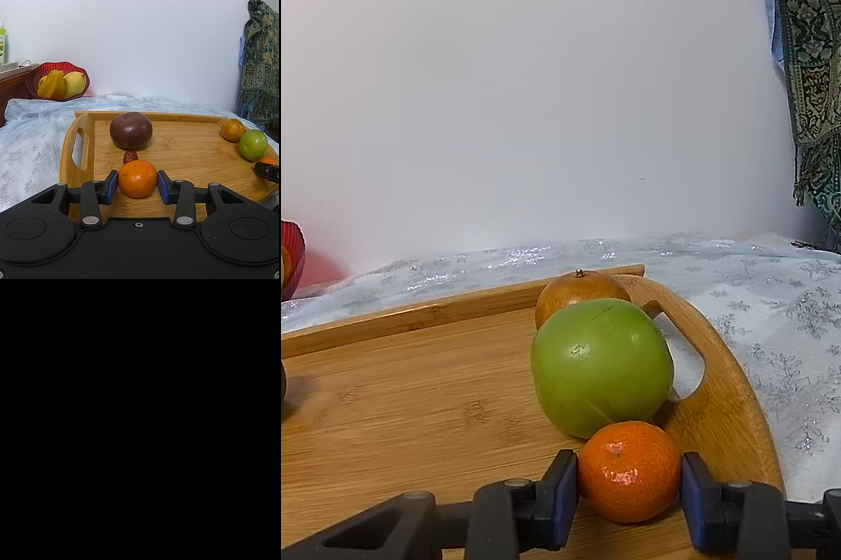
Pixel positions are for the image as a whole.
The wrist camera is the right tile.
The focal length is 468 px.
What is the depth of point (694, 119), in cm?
59.7
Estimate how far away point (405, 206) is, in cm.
58.3
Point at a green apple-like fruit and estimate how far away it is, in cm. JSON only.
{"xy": [601, 366], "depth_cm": 17.4}
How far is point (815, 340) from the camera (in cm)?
29.0
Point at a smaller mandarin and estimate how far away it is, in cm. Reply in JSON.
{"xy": [630, 471], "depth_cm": 13.3}
